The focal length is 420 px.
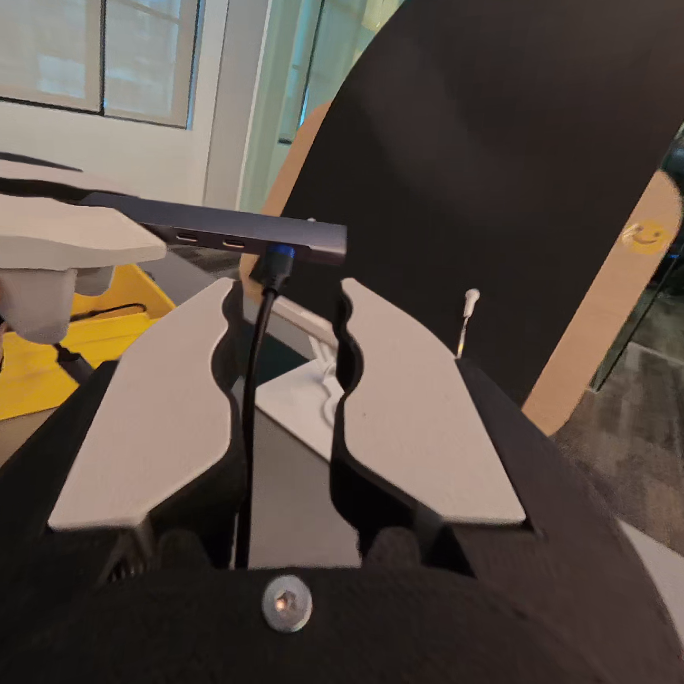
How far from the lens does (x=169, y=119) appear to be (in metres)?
2.995

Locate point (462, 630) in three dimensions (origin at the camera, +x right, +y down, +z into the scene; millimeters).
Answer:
(13, 32, 53)

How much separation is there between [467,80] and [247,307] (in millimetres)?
455

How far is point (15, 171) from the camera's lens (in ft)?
0.520

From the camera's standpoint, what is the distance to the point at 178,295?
67.9cm

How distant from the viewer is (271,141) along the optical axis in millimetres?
3407

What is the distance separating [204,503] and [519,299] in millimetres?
327

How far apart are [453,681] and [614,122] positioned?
40.8cm

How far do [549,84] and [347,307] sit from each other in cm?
37.4

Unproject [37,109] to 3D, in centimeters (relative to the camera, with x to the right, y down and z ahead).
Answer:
(-182.1, -140.2, 221.3)

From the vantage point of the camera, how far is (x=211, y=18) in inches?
110.75

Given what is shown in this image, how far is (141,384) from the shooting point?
0.084m

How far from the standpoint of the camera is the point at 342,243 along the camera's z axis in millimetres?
155

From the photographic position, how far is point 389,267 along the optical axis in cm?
39.0

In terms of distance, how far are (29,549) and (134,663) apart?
0.025 metres

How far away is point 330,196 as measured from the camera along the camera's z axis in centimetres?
42.1

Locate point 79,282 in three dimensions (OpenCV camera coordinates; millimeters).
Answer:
(-128, -30, 190)

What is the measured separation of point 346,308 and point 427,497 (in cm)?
5.6
